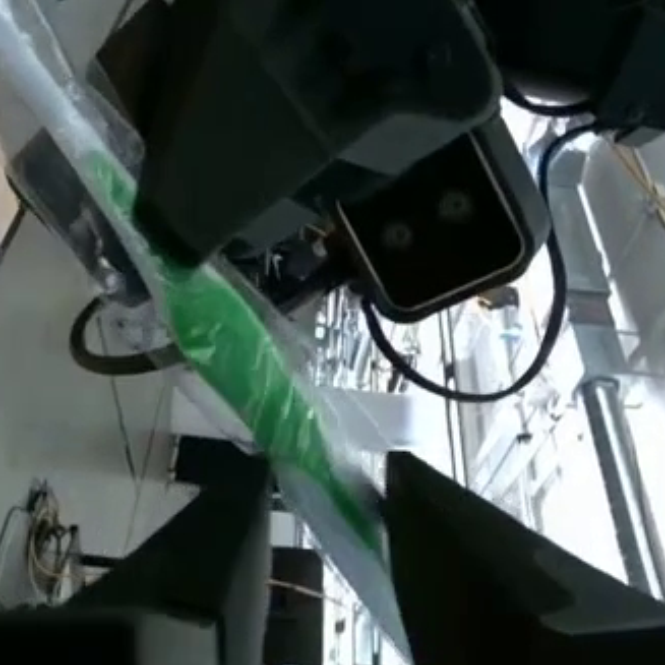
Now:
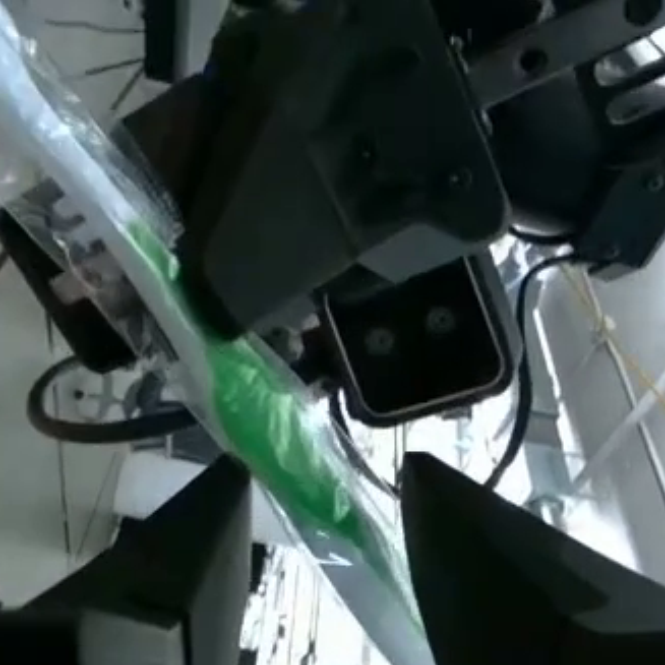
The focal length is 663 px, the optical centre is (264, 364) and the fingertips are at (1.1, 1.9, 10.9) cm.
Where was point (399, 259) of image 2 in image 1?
[386, 151]
